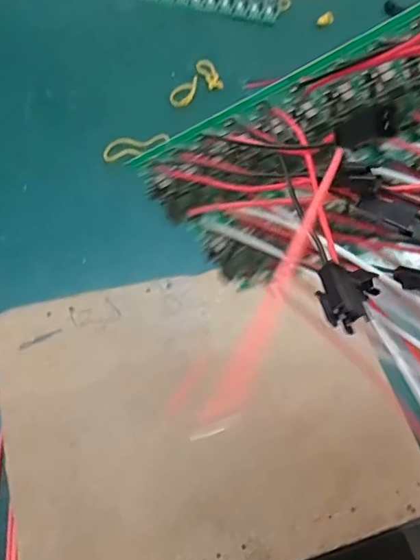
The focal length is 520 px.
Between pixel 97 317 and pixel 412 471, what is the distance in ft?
0.642

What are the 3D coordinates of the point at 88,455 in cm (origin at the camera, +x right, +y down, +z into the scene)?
(-6.4, 9.3, 27.5)

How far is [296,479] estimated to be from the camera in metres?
0.276

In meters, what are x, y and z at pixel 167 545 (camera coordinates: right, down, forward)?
(-0.021, 0.131, 0.257)

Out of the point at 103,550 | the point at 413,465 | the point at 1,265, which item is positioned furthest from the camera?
the point at 1,265

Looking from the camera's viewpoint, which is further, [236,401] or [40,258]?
[40,258]

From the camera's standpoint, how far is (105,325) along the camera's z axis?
30.7 centimetres

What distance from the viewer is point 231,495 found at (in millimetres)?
270

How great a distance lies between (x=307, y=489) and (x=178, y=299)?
0.421 ft

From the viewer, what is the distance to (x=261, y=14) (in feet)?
1.588

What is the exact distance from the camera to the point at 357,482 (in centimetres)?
27.7

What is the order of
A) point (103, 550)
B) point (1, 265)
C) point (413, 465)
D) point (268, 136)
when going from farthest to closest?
1. point (1, 265)
2. point (413, 465)
3. point (103, 550)
4. point (268, 136)

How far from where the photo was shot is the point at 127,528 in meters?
0.260

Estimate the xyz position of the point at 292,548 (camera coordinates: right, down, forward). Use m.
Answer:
(0.041, 0.134, 0.260)

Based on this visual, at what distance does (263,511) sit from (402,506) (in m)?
0.073

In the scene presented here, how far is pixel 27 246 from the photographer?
0.356m

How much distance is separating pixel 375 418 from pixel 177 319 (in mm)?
125

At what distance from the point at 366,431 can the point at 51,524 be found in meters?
0.171

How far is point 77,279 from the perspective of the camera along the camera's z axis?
34.6 cm

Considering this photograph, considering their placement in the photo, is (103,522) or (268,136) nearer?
(268,136)

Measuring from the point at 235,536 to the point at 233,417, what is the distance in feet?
0.192

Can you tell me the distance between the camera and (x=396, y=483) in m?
0.276

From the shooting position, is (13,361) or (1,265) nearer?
(13,361)
